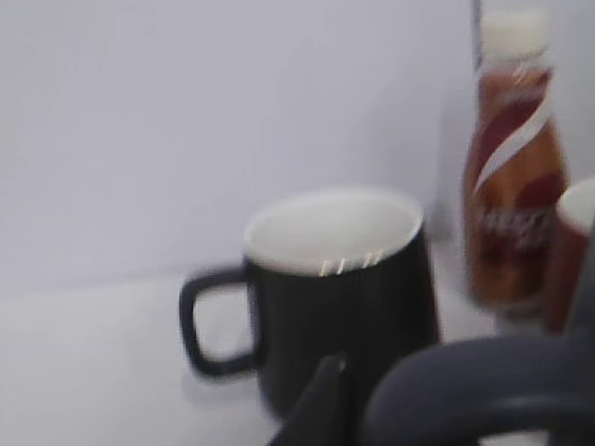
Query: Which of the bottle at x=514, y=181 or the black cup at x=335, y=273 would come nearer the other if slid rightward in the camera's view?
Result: the black cup
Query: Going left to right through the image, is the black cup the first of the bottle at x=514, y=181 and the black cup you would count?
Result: yes
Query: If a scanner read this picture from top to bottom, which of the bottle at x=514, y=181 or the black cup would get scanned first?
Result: the bottle
